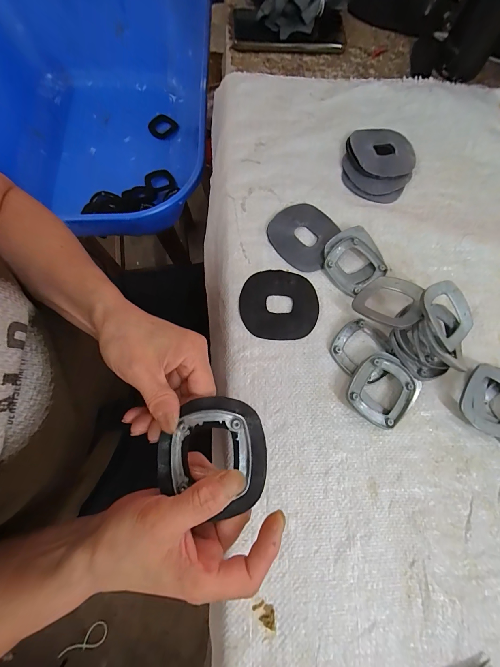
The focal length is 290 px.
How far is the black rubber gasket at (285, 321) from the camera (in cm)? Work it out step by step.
Opposite edges: (238, 305), (319, 305)
Physical size ~ 8.6 cm
Apparent size = 319 - 238 = 81 px
Depth = focal length * physical size / apparent size = 290 * 8.6 / 81 = 30.8 cm
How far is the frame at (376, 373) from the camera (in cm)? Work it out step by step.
Opposite edges: (399, 360), (358, 413)
Physical size ~ 6.4 cm
Apparent size = sqrt((399 - 358)**2 + (413 - 360)**2) = 67 px
Depth = focal length * physical size / apparent size = 290 * 6.4 / 67 = 27.7 cm
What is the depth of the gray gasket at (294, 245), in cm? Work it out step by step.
Opposite edges: (269, 222), (323, 265)
Physical size ~ 7.9 cm
Apparent size = sqrt((323 - 269)**2 + (265 - 222)**2) = 69 px
Depth = focal length * physical size / apparent size = 290 * 7.9 / 69 = 33.2 cm
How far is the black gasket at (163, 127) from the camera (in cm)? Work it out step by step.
Opposite edges: (152, 135), (173, 119)
Physical size ~ 6.3 cm
Apparent size = sqrt((173 - 152)**2 + (135 - 119)**2) = 26 px
Depth = focal length * physical size / apparent size = 290 * 6.3 / 26 = 70.3 cm
